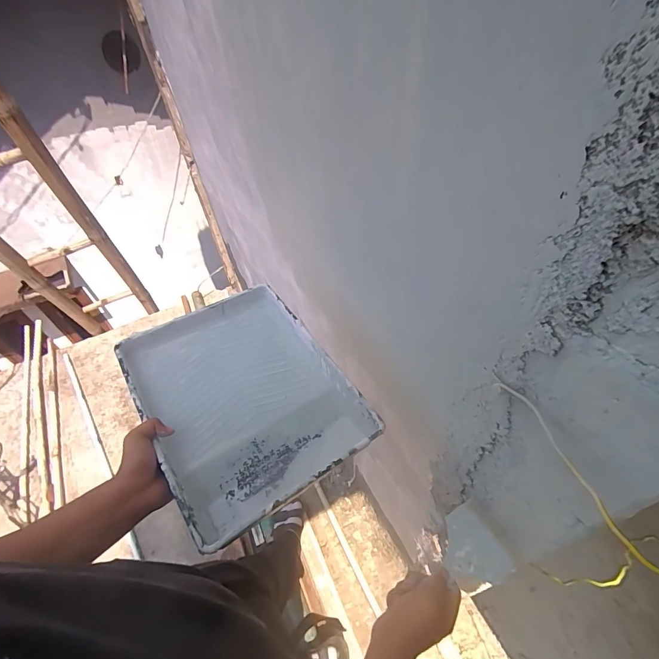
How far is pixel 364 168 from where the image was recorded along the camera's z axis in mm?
964

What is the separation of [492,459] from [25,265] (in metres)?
1.963

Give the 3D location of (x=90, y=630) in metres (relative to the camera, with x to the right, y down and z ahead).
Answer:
(-0.160, 0.202, 0.231)

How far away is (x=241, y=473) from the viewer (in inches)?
20.28

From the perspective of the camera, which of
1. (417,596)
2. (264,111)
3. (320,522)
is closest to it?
(417,596)

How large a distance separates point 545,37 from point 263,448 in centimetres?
66.8

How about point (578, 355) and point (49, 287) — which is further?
point (49, 287)

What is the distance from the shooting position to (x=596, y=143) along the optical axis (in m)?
0.212

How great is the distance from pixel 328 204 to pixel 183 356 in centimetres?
69.2

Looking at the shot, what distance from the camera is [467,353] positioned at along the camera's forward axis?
0.743 m

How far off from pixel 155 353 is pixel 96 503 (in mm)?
249

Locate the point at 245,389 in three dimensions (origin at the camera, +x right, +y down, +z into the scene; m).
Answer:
(-0.138, 0.099, 0.577)

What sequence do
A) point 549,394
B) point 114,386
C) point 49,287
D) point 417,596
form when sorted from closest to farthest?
point 549,394 < point 417,596 < point 49,287 < point 114,386

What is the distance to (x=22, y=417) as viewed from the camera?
1870 millimetres

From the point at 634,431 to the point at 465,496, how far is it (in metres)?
0.372

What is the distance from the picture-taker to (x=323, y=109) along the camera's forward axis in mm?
785

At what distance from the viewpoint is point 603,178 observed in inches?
8.49

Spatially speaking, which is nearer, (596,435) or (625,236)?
(625,236)

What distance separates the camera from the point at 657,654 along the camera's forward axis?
3.572 ft

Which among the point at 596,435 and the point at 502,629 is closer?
the point at 596,435

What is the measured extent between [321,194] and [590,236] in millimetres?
905

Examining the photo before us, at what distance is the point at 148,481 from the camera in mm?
427

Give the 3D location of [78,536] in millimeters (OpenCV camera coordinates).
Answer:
(-277, 229, 384)
